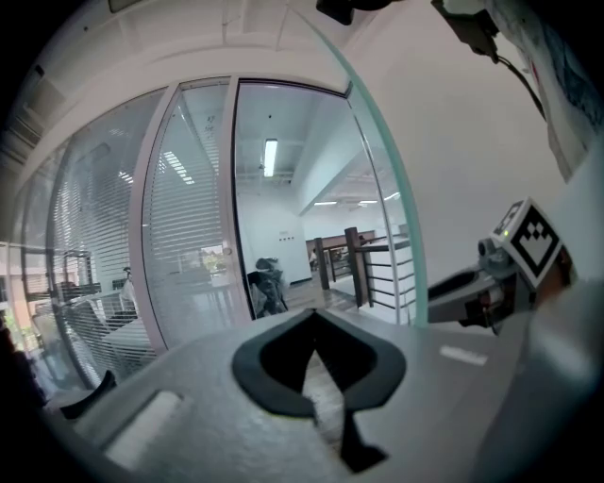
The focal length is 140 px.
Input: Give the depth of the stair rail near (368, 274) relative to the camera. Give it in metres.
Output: 1.74
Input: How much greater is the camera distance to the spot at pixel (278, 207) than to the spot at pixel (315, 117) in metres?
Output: 2.00
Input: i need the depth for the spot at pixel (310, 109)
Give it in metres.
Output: 2.09
